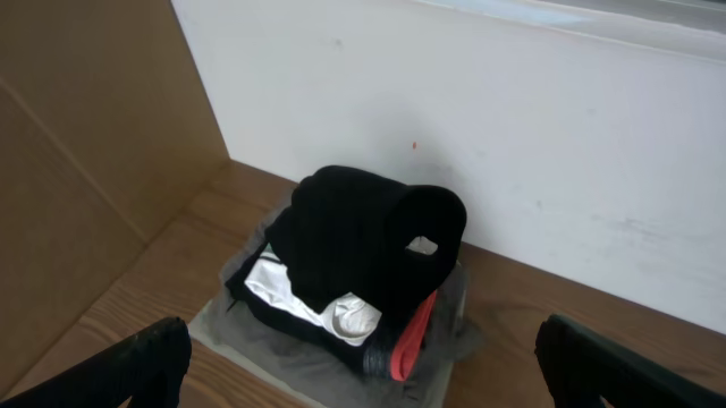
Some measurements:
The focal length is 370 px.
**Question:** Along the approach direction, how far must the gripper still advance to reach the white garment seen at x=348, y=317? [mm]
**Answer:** 257 mm

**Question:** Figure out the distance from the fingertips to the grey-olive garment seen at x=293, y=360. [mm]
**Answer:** 380 mm

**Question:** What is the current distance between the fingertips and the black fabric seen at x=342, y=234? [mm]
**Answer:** 349 mm

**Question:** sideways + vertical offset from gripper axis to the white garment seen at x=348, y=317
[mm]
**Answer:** Left: 21 mm, then down: 236 mm

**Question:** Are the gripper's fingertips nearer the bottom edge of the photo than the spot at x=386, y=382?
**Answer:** No

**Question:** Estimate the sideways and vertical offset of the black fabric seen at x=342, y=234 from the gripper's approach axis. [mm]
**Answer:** Left: 29 mm, then down: 155 mm

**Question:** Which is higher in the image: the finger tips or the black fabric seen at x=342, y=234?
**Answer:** The black fabric seen at x=342, y=234

